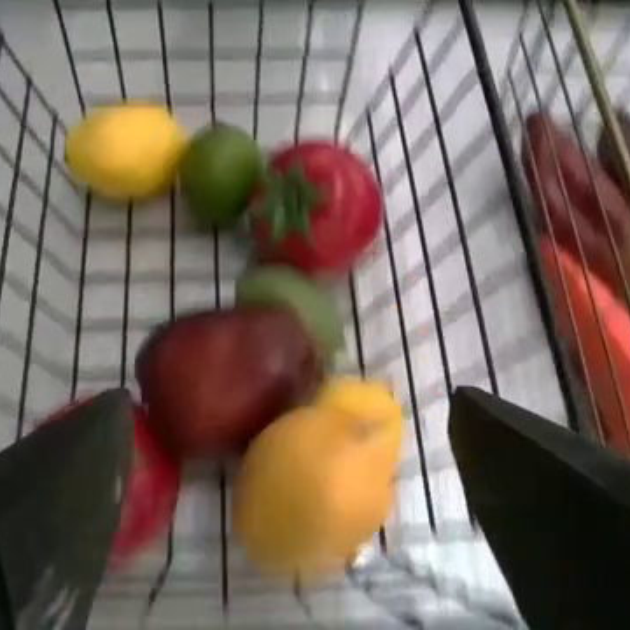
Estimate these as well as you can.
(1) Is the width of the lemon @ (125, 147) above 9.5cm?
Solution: Nope
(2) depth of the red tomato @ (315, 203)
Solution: Approx. 27.1cm
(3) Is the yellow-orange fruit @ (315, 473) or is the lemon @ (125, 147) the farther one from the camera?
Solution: The lemon
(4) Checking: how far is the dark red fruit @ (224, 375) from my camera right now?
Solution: Approx. 22.2cm
